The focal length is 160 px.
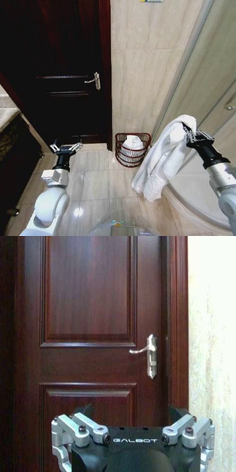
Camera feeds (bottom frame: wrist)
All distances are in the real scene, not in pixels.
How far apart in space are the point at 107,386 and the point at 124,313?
0.25 metres

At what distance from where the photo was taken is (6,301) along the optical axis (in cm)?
67.5

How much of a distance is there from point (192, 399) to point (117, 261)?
0.54 meters

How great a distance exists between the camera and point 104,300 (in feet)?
2.35

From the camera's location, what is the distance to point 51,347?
28.24 inches

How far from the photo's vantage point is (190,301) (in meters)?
0.61

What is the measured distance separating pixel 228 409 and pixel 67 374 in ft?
2.17

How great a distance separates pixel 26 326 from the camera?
0.72 metres

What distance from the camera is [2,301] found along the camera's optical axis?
65.7 cm

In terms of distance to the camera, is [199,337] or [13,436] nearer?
[199,337]

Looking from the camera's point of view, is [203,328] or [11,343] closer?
[203,328]

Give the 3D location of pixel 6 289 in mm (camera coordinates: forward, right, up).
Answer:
(676, -466, 201)

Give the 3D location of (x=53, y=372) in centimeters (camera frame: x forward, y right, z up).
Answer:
(71.4, -28.5, -6.1)

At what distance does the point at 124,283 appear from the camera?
71.4cm

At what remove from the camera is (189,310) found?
1.990 feet

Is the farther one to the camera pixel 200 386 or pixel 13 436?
pixel 13 436

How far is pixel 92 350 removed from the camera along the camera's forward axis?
2.337 ft

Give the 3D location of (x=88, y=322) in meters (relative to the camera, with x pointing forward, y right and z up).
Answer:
(0.716, -0.132, 0.106)

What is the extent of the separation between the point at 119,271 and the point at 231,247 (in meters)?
0.45

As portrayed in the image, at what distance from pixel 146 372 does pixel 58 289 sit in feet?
1.57

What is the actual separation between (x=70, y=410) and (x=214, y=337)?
632 millimetres
